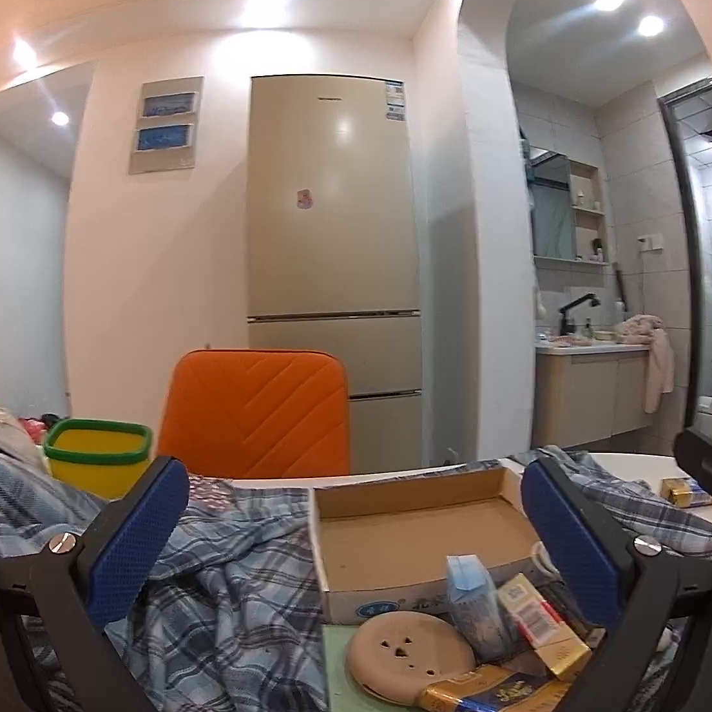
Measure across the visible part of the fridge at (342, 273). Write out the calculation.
Real span ≈ 50.9 cm
Opposite edges: (248, 275), (417, 272)
Apparent span = √((417 − 248)² + (275 − 272)²) = 169 px
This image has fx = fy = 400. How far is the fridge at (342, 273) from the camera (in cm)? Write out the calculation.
Depth = focal length × real span ÷ apparent span = 400 × 50.9 ÷ 169 = 120.5 cm
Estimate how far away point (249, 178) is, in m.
1.091
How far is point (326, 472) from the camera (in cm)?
57.4
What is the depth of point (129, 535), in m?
0.073
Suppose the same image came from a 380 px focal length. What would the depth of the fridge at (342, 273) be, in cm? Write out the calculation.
Depth = focal length × real span ÷ apparent span = 380 × 50.9 ÷ 169 = 114.4 cm
